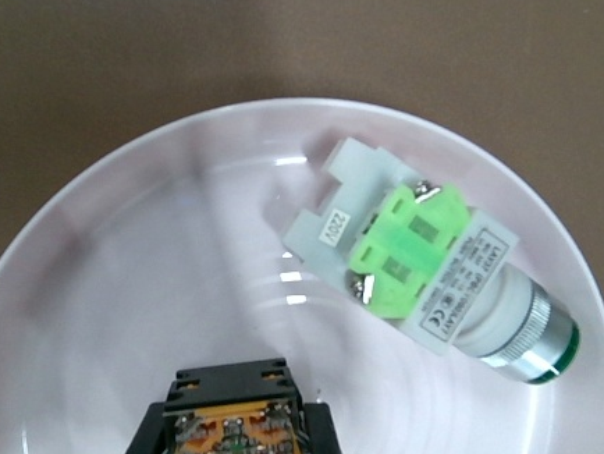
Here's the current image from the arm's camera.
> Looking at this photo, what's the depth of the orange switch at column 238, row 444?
12.7 cm
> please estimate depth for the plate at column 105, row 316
14.6 cm
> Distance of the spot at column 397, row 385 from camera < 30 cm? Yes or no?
Yes
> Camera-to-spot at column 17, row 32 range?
13.7 cm
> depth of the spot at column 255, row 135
14.0 cm
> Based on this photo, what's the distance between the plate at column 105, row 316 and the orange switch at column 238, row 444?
5.1 cm
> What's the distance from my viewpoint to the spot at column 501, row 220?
15.4 cm
